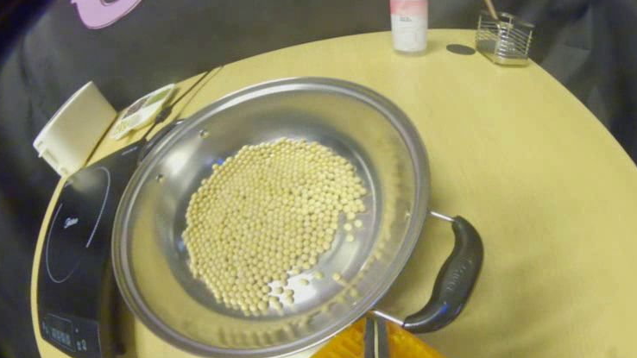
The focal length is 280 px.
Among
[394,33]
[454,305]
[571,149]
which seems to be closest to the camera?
[454,305]

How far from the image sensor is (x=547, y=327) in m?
0.131

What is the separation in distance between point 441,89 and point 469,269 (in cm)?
29.8

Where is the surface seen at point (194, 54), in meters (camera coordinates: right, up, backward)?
(-0.310, 0.339, -0.555)

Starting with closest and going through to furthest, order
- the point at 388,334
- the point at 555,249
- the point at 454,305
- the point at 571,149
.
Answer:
the point at 388,334 < the point at 454,305 < the point at 555,249 < the point at 571,149

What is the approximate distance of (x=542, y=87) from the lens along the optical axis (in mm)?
319

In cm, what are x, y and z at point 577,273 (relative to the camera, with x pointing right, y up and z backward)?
(22.2, -8.8, -14.8)

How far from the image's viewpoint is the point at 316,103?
10.91 inches

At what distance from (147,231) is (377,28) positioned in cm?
59.7

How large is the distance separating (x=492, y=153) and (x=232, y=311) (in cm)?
31.1

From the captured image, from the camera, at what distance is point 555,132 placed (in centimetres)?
25.6

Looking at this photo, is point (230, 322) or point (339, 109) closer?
point (230, 322)

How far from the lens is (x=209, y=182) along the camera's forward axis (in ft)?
0.987

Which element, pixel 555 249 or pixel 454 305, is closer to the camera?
pixel 454 305

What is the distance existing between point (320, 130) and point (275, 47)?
0.418 meters

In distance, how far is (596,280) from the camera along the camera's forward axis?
0.136 metres

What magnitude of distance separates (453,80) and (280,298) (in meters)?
0.393

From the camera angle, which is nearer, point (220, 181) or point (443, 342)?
point (443, 342)

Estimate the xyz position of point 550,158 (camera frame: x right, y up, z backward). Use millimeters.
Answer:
(256, 38, -233)

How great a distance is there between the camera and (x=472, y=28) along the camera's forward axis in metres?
0.496

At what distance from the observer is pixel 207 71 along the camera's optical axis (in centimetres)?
60.2

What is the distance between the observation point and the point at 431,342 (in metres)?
0.157

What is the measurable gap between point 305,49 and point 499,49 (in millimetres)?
379
